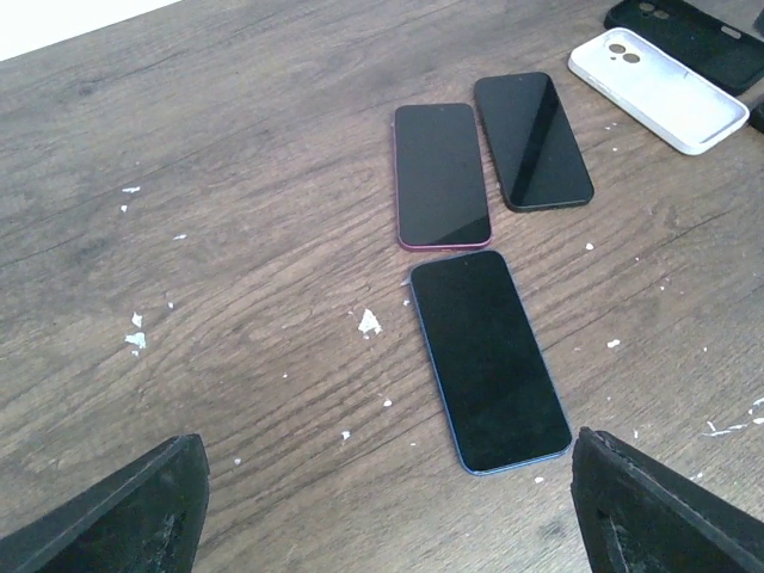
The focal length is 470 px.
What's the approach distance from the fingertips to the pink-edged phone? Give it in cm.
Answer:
31.6 cm
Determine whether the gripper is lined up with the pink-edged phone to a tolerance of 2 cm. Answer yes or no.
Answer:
no
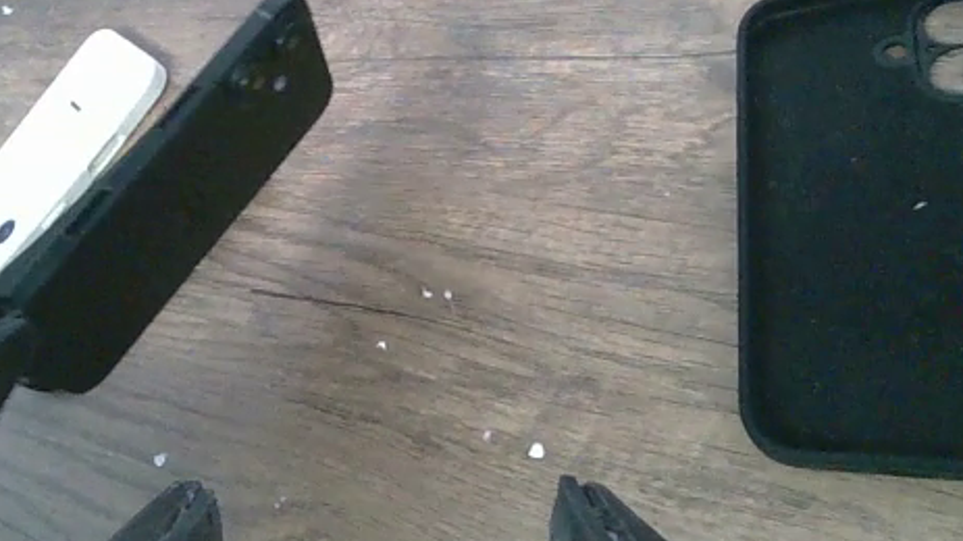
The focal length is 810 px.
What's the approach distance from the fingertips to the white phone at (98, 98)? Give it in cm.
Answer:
34.7 cm
